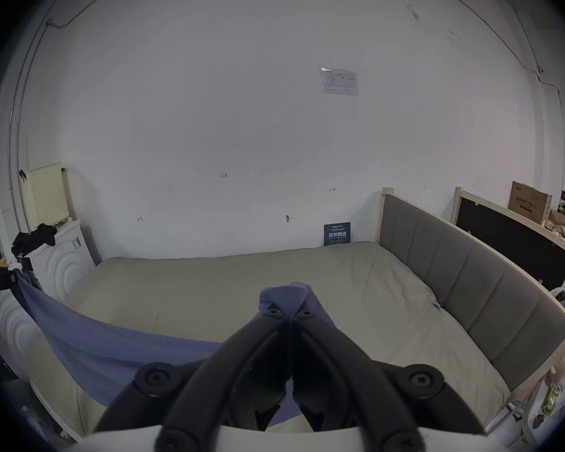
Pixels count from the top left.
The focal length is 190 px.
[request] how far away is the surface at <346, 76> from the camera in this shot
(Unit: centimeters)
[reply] Roughly 81.2 centimeters.
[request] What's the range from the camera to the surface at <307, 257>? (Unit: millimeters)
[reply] Approximately 1024 millimeters.
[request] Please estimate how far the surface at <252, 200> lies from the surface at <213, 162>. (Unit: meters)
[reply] About 0.305 meters.
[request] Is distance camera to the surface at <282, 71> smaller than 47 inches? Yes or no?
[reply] yes
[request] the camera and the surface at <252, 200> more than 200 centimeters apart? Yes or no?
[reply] no
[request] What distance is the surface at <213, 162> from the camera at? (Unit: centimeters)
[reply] The surface at <213, 162> sits about 95.6 centimeters away.
